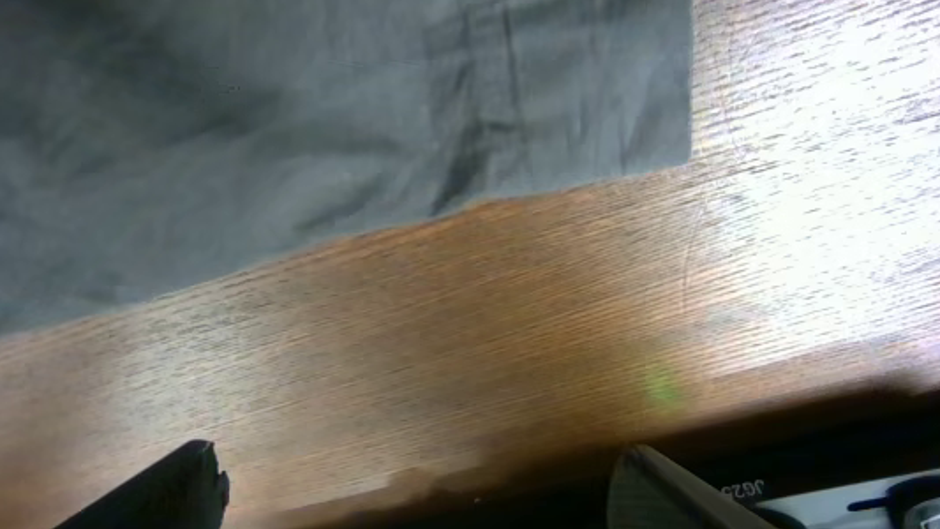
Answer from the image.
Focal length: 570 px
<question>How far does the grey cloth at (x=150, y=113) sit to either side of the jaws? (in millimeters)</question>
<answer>left 82</answer>
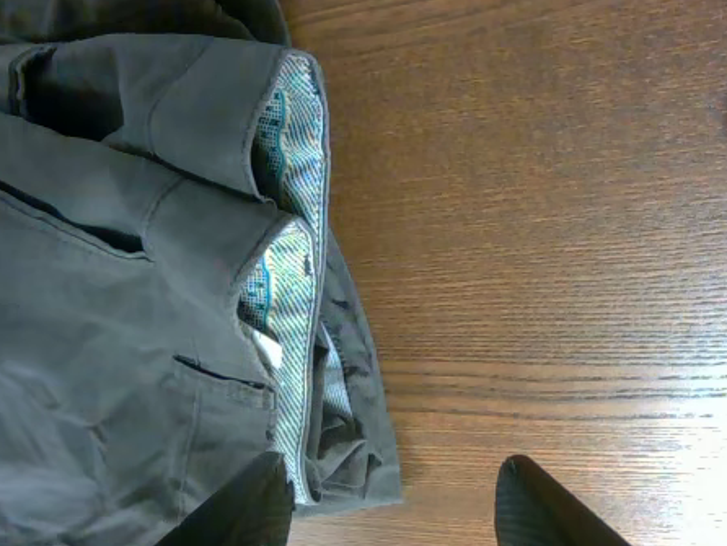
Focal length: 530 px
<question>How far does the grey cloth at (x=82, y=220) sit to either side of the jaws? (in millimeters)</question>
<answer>left 108</answer>
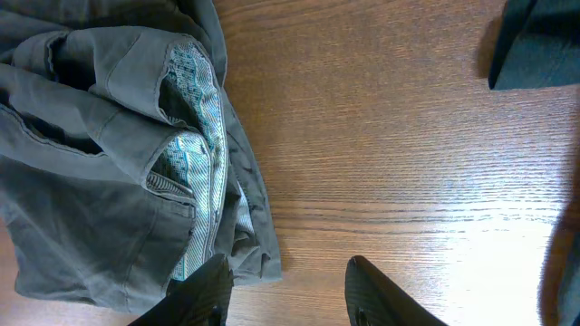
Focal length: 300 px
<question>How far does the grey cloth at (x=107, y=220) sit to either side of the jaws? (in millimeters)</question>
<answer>left 151</answer>
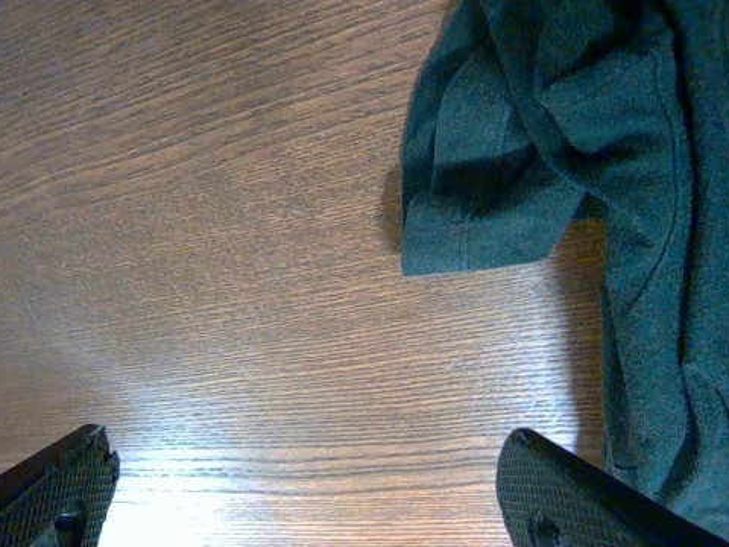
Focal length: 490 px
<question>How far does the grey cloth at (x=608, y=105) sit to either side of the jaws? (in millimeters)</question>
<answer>right 83</answer>
